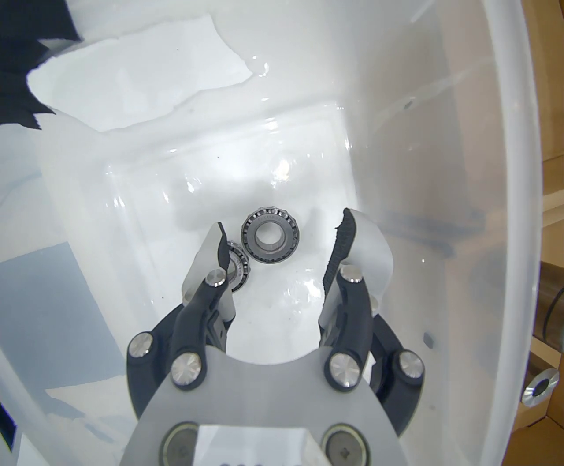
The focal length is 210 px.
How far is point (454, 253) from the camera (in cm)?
8.2
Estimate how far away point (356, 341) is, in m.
0.062
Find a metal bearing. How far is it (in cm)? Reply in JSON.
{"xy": [269, 253], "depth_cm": 14.2}
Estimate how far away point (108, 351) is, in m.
0.166
